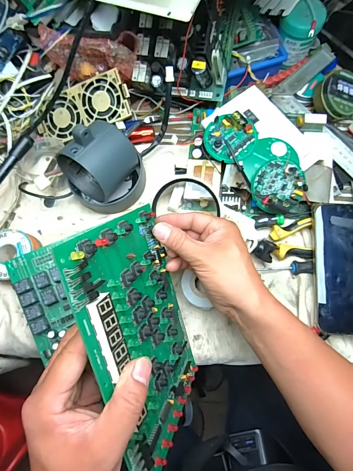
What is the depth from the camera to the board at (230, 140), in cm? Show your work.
Edge pixels: (202, 137), (257, 137)
Real size parallel to the image plane ≈ 7.4 cm
Apparent size = 257 - 202 = 55 px
Focal length ≈ 290 px
Depth = focal length × real size / apparent size = 290 × 7.4 / 55 = 39.0 cm
